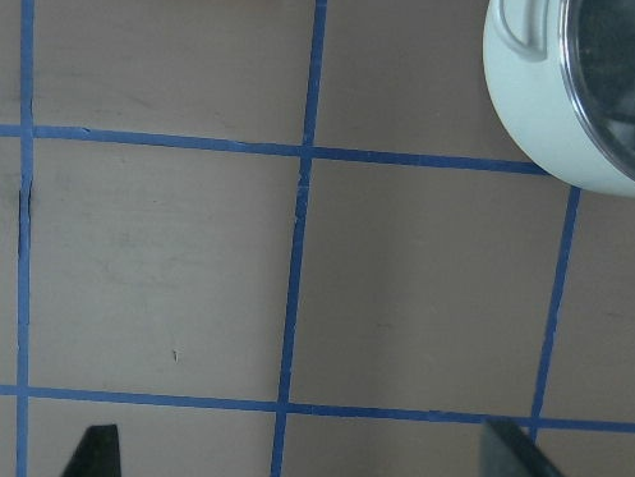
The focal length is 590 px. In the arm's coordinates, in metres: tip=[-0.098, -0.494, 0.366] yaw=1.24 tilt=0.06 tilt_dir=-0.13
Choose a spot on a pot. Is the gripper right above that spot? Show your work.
Pot: pixel (570, 15)
Where the gripper would land: (258, 222)
Error right in the image ≈ 0.189 m
Error up in the image ≈ 0.147 m
Image right, in the arm's axes = (cos(yaw), sin(yaw)) = (cos(1.24), sin(1.24)) = (0.325, 0.946)
Image up, in the arm's axes = (-sin(yaw), cos(yaw)) = (-0.946, 0.325)
Move = error right · image right + error up · image up = 0.189 · (0.325, 0.946) + 0.147 · (-0.946, 0.325) = (-0.078, 0.227) m
Goal = tip + move = (-0.098, -0.494) + (-0.078, 0.227) = (-0.176, -0.267) m
Length of the move = √((-0.078)² + 0.227²) = 0.240 m
Lined up (within 0.02 m)? 0.240 ≥ 0.02, so no
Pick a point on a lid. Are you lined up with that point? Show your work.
Lid: pixel (607, 26)
Where the gripper would land: (258, 222)
Error right in the image ≈ 0.266 m
Error up in the image ≈ 0.155 m
Image right, in the arm's axes = (cos(yaw), sin(yaw)) = (cos(1.24), sin(1.24)) = (0.325, 0.946)
Image up, in the arm's axes = (-sin(yaw), cos(yaw)) = (-0.946, 0.325)
Move = error right · image right + error up · image up = 0.266 · (0.325, 0.946) + 0.155 · (-0.946, 0.325) = (-0.060, 0.302) m
Goal = tip + move = (-0.098, -0.494) + (-0.060, 0.302) = (-0.158, -0.192) m
Length of the move = √((-0.060)² + 0.302²) = 0.308 m
Lined up (within 0.02 m)? 0.308 ≥ 0.02, so no
